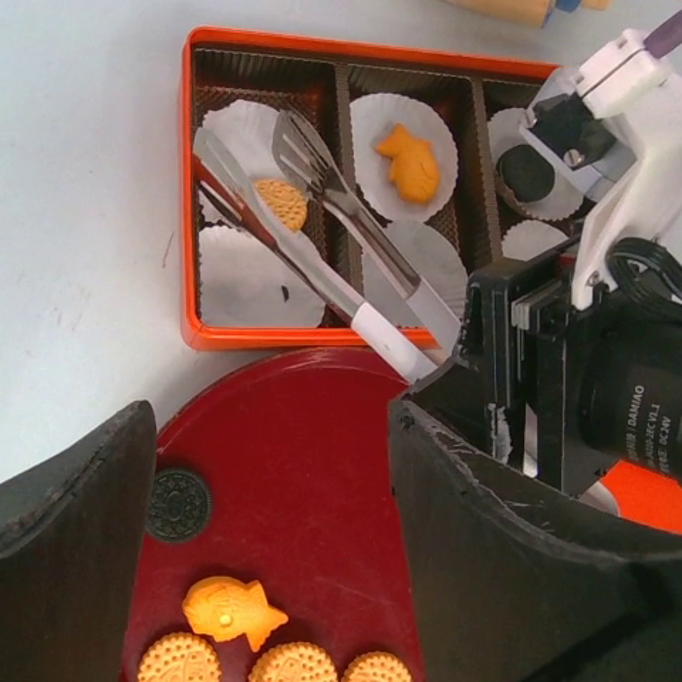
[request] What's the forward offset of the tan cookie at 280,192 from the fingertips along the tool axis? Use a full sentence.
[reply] The forward offset of the tan cookie at 280,192 from the gripper's fingertips along the gripper's axis is 26.2 cm.
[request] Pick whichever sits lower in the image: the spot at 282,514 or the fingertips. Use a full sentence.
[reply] The spot at 282,514 is lower in the image.
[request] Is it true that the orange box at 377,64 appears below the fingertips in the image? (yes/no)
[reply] No.
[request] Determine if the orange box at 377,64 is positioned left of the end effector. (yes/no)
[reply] no
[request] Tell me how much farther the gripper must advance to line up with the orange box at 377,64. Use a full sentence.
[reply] Along the tool axis, the orange box at 377,64 sits beyond the tool tip by 34.4 cm.
